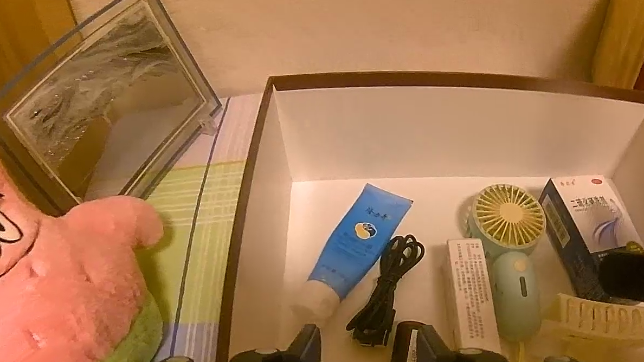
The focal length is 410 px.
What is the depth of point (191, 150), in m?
0.396
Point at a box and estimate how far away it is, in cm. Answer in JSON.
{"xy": [589, 222], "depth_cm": 29.2}
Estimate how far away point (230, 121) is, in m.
0.423
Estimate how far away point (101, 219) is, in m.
0.230
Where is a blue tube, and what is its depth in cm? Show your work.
Pixel: (360, 237)
Opposite edges: (336, 226), (381, 253)
Size in the image = √((381 - 336)² + (253 - 226)²) = 52 px
True size ≈ 4.2 cm
Depth = focal length × true size / size in the image = 410 × 4.2 / 52 = 33.1 cm
